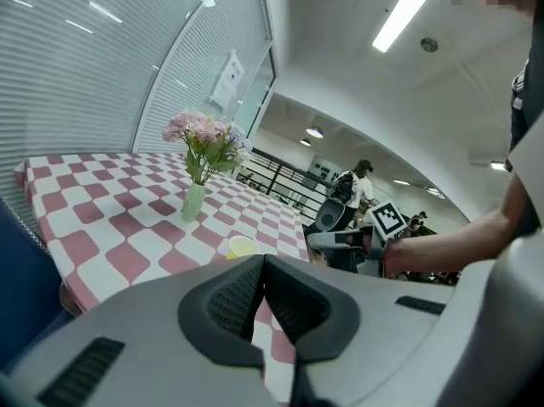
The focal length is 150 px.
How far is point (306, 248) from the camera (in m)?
0.602
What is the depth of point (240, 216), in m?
0.628
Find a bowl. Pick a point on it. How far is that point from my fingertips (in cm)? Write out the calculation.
Where the fingertips would meet: at (275, 251), depth ≈ 11.0 cm
Bowl: at (242, 246), depth ≈ 34.1 cm
Forward = object depth - fingertip depth = 34.1 - 11.0 = 23.1 cm
Right of the fingertips ≈ -6.3 cm
Down from the fingertips ≈ 9.9 cm
Total distance = sqrt(forward^2 + right^2 + down^2) = sqrt(23.1^2 + (-6.3)^2 + 9.9^2) = 25.9 cm
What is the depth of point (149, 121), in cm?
70.8
